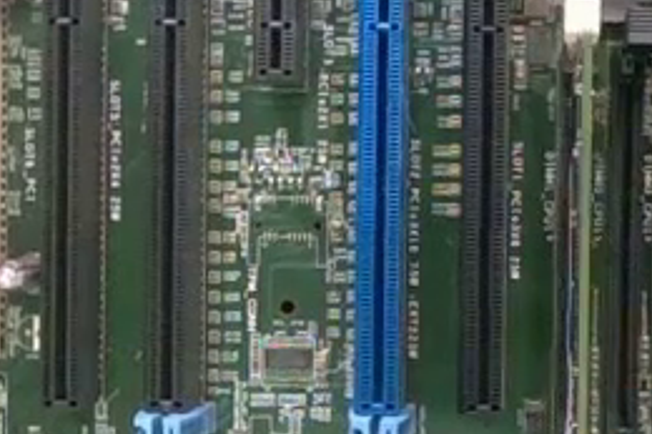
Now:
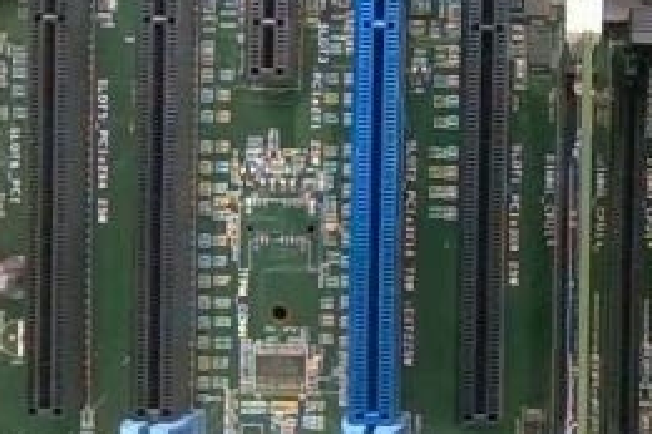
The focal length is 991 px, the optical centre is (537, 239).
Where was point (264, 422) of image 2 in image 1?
[273, 414]
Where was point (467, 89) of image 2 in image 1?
[469, 88]
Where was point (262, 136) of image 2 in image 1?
[269, 136]
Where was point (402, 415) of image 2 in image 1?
[407, 406]
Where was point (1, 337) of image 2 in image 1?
[17, 332]
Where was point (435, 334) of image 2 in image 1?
[438, 327]
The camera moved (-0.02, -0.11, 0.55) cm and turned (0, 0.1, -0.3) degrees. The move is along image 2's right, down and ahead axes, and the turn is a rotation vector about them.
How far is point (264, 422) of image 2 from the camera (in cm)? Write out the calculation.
Match in image 1: (273, 414)
Lens distortion: small
Corrected for the turn = (273, 414) rotated by (0, -0.1, 0.3) degrees = (270, 413)
Parallax in y = 413 - 422 = -9 px, too small to triangulate
Estimated depth ≈ 19.5 cm
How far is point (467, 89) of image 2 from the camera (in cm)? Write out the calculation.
Match in image 1: (469, 88)
Lens distortion: small
Corrected for the turn = (469, 88) rotated by (0, -0.1, 0.3) degrees = (468, 88)
Parallax in x = 468 - 467 = 1 px, too small to triangulate
Estimated depth ≈ 19.4 cm
